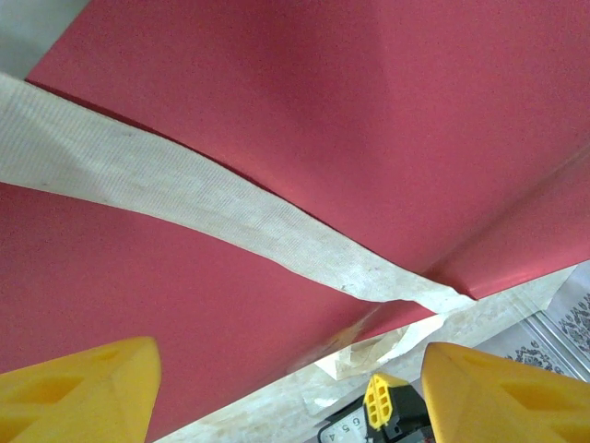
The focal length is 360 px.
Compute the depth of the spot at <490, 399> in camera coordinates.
6.4 centimeters.
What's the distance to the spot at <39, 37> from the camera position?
9.3 centimeters.
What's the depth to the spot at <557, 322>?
68.7 centimeters.
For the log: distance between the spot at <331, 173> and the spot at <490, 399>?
8.1 centimeters.
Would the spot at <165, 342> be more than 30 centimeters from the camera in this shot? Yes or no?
No.
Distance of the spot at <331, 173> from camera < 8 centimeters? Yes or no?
No.
